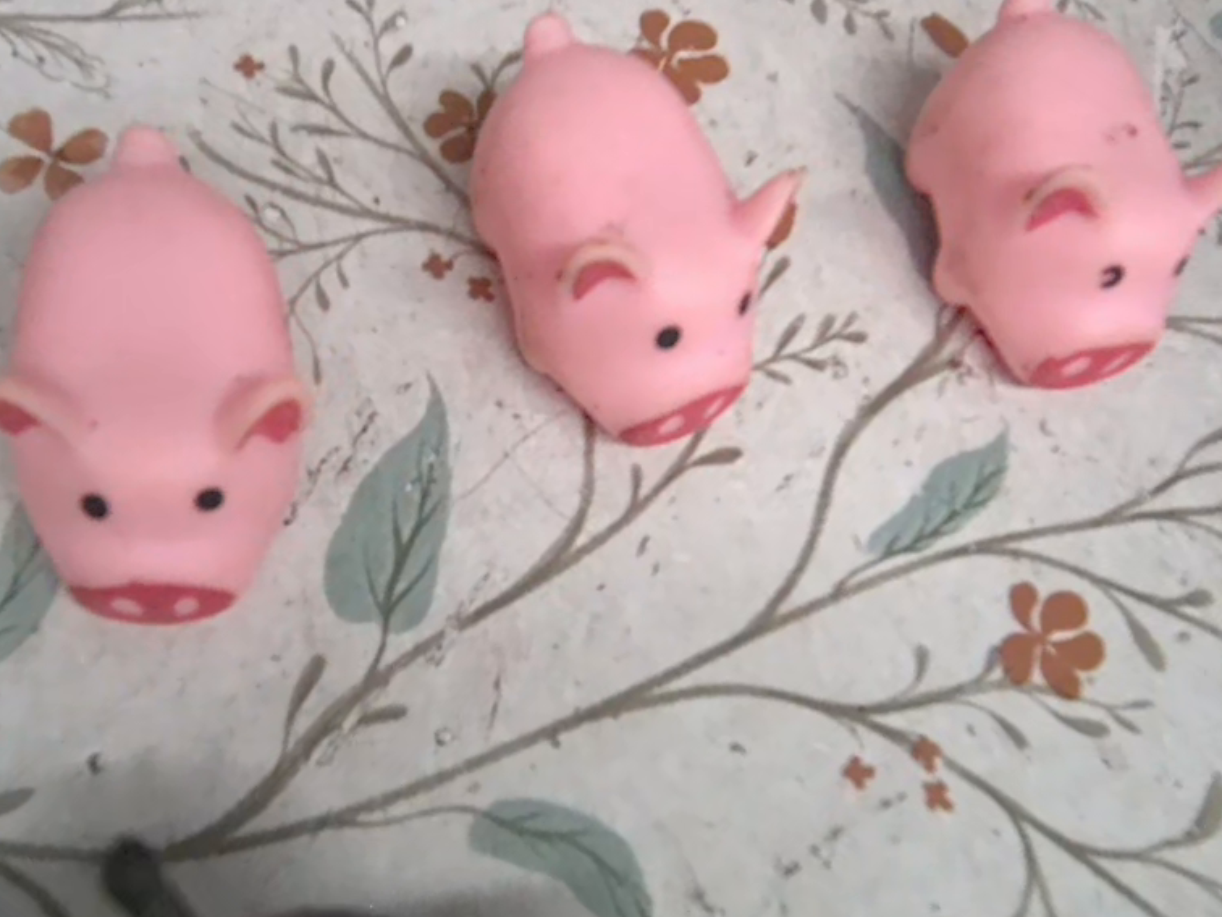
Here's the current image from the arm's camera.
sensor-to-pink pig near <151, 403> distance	11.1 cm
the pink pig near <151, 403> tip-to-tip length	4.5 cm
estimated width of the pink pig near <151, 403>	3.1 cm
